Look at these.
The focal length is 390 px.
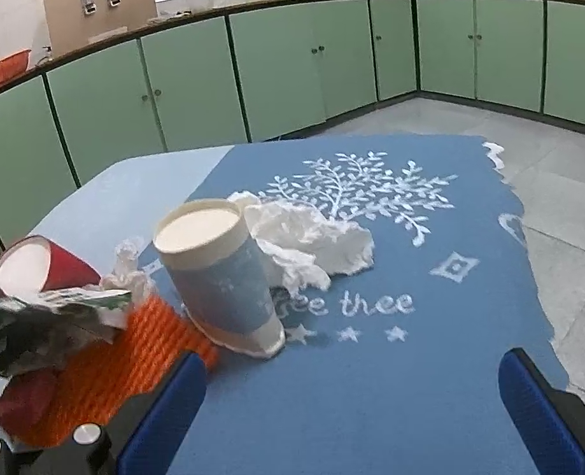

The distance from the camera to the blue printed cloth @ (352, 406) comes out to 17.6 cm.
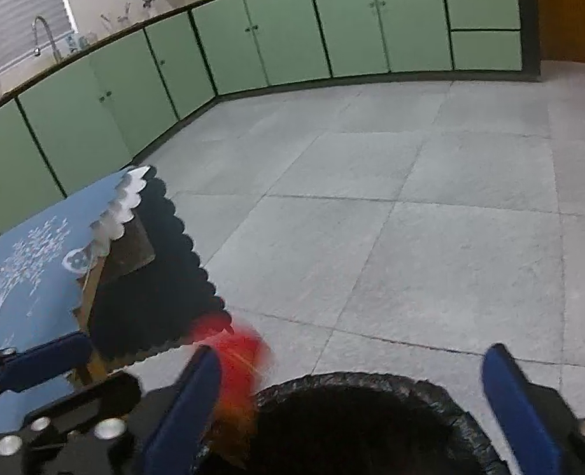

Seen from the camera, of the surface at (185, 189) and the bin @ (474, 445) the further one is the surface at (185, 189).
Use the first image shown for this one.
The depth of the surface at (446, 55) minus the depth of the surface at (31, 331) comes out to 200.0 cm.
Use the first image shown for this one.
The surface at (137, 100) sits 153.6 cm from the camera.
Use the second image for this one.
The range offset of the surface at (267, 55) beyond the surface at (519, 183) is 124.0 cm.
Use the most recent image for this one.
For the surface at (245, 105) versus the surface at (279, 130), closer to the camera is the surface at (279, 130).
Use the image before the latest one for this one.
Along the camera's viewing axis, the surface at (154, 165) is 54.6 cm out.
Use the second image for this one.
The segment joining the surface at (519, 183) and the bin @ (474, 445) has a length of 95.7 cm.
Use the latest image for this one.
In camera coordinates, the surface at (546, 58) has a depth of 184.8 cm.
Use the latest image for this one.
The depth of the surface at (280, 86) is 237.5 cm.
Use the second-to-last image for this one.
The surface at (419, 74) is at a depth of 241.6 cm.
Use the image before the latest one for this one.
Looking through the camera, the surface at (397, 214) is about 31.4 cm away.
